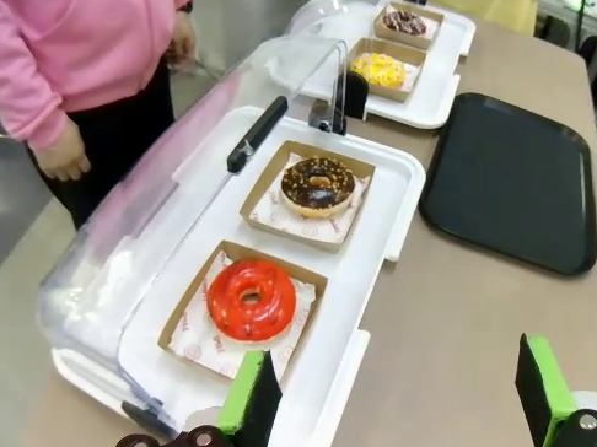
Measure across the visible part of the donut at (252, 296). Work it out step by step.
True size ≈ 9.1 cm
Opposite edges: (206, 301), (295, 301)
Size in pixels = 295 - 206 = 89 px
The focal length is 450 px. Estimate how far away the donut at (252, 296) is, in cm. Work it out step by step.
Distance from the camera = focal length * true size / size in pixels = 450 * 9.1 / 89 = 46.0 cm
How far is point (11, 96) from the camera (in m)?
0.498
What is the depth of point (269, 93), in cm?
42.6
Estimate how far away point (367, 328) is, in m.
0.474
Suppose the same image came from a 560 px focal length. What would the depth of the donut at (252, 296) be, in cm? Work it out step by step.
Distance from the camera = focal length * true size / size in pixels = 560 * 9.1 / 89 = 57.3 cm
